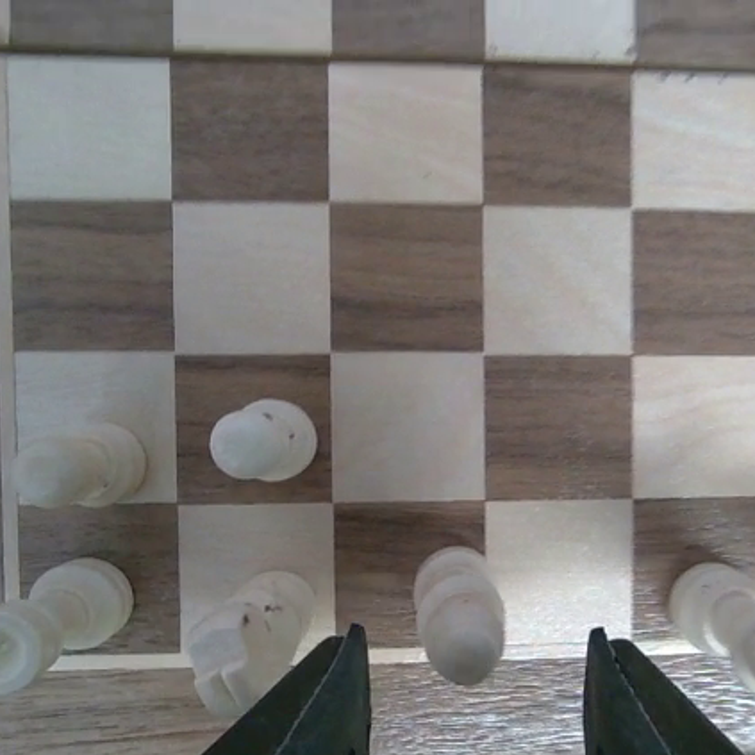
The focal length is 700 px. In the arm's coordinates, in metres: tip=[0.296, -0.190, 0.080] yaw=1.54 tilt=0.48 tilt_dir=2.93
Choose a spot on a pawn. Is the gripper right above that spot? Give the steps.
Pawn: pixel (77, 605)
Going straight down, the gripper lands at: (476, 659)
Gap right in the picture ≈ -0.069 m
Gap up in the picture ≈ 0.003 m
Picture right, in the arm's axes = (cos(yaw), sin(yaw)) = (cos(1.54), sin(1.54)) = (0.031, 1.000)
Picture up, in the arm's axes = (-sin(yaw), cos(yaw)) = (-1.000, 0.031)
Move = gap right × picture right + gap up × picture up = -0.069 × (0.031, 1.000) + 0.003 × (-1.000, 0.031) = (-0.005, -0.069) m
Target = tip + move = (0.296, -0.190) + (-0.005, -0.069) = (0.291, -0.259) m
Length of the move = √((-0.005)² + (-0.069)²) = 0.069 m
Lined up (within 0.02 m)? 0.069 ≥ 0.02, so no
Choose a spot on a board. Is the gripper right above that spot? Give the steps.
Board: pixel (609, 322)
Going straight down, the gripper lands at: (476, 659)
Gap right in the picture ≈ 0.030 m
Gap up in the picture ≈ 0.057 m
Picture right, in the arm's axes = (cos(yaw), sin(yaw)) = (cos(1.54), sin(1.54)) = (0.031, 1.000)
Picture up, in the arm's axes = (-sin(yaw), cos(yaw)) = (-1.000, 0.031)
Move = gap right × picture right + gap up × picture up = 0.030 × (0.031, 1.000) + 0.057 × (-1.000, 0.031) = (-0.056, 0.032) m
Target = tip + move = (0.296, -0.190) + (-0.056, 0.032) = (0.240, -0.158) m
Length of the move = √((-0.056)² + 0.032²) = 0.064 m
Lined up (within 0.02 m)? 0.064 ≥ 0.02, so no
